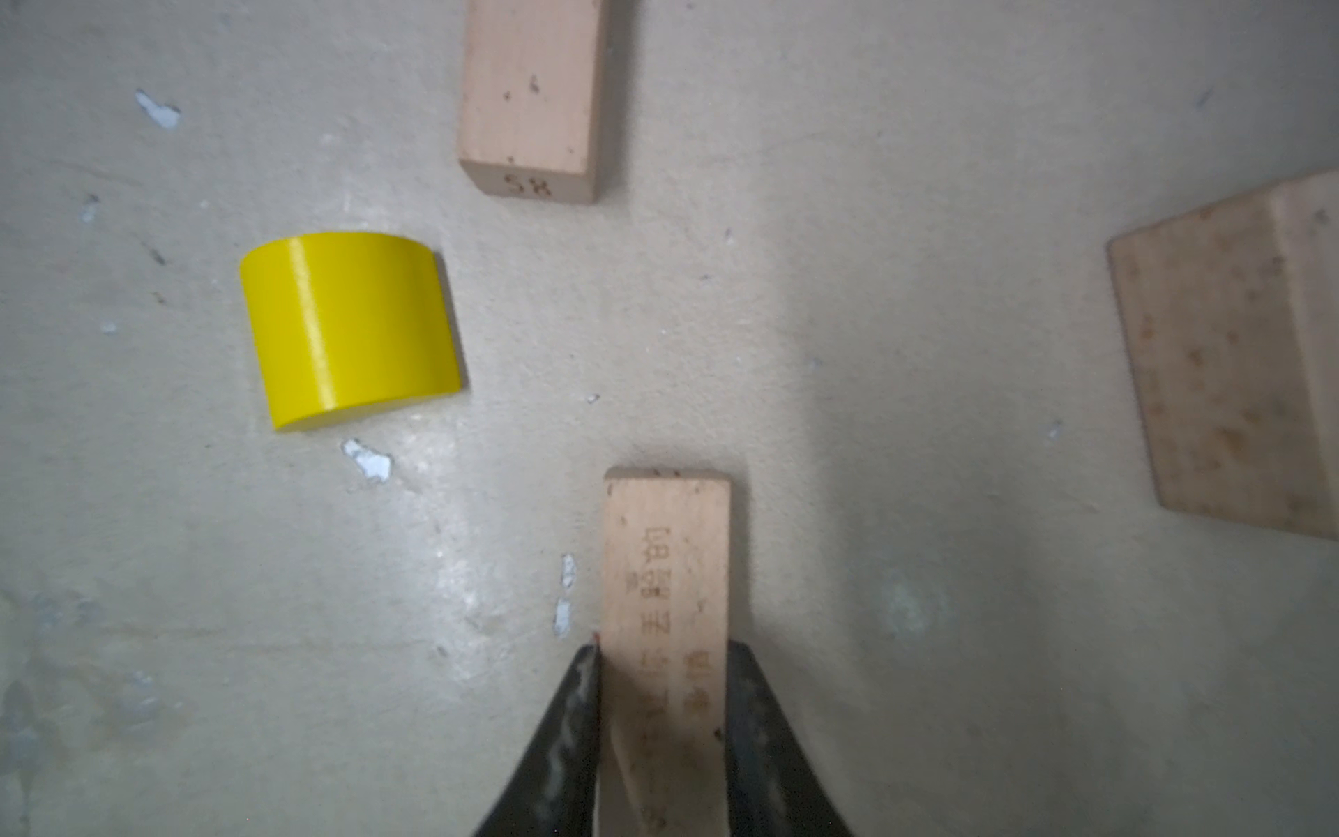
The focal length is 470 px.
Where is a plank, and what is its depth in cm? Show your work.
Location: (667, 510)
Endpoints: (602, 653), (725, 654)
Apparent size = √((725 - 602)² + (654 - 653)²) = 123 px
Real size ≈ 2.3 cm
Distance from the camera = focal length · real size / apparent size = 470 · 2.3 / 123 = 8.8 cm
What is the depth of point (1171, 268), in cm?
9.7
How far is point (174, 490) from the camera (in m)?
0.10
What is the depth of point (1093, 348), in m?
0.11
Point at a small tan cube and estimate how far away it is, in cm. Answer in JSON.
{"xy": [1201, 361], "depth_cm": 9.5}
